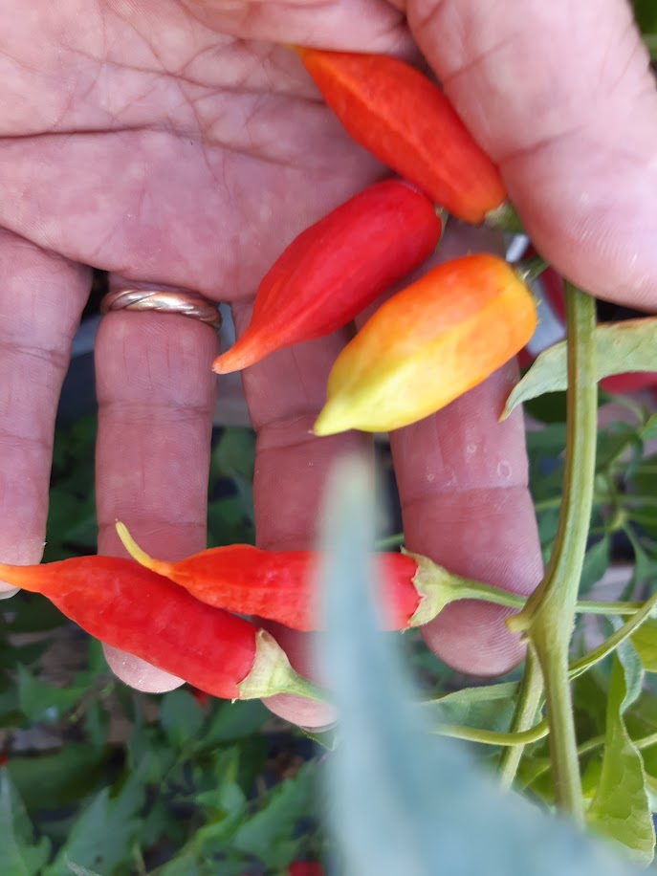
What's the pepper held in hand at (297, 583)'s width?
1.1 cm.

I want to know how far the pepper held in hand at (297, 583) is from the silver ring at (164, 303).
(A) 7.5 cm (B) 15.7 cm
A

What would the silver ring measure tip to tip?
2.2 cm.

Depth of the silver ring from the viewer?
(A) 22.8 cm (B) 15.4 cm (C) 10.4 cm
A

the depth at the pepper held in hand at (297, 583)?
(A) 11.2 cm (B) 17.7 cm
B

